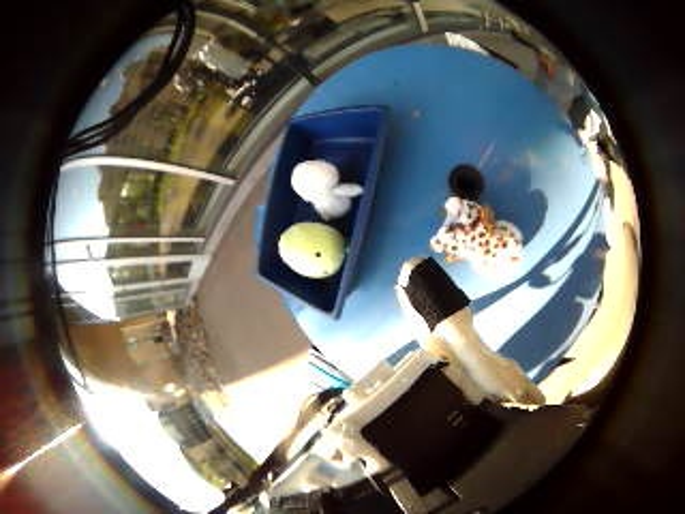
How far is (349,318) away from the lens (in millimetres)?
370

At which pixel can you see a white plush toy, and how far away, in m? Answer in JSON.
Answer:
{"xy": [324, 187], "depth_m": 0.267}

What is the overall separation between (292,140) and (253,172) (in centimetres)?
150.8

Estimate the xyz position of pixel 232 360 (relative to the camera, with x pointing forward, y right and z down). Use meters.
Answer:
(2.234, -1.957, 1.941)

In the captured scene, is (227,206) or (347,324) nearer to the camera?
(347,324)

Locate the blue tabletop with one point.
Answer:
(461, 101)

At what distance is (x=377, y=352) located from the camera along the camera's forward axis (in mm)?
344

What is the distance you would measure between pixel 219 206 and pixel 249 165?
2.242ft

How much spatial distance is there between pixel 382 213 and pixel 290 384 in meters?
2.166

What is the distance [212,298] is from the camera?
2321mm

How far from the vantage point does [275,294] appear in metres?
1.525

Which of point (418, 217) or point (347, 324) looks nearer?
point (418, 217)

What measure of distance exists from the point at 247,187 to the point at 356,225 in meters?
1.856

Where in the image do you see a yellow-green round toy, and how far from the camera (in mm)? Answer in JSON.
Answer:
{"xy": [311, 249], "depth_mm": 279}

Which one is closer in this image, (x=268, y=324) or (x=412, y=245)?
(x=412, y=245)

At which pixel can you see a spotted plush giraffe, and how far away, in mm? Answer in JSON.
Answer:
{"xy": [478, 236], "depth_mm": 182}

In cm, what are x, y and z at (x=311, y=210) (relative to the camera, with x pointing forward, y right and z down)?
(39.3, -7.3, -10.5)

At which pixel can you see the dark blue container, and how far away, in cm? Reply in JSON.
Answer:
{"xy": [364, 161], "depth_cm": 32.4}

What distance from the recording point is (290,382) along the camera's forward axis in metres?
1.547

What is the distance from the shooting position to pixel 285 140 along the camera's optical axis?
31.4 cm

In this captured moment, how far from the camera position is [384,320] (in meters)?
0.333

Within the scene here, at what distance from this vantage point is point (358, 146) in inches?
12.94
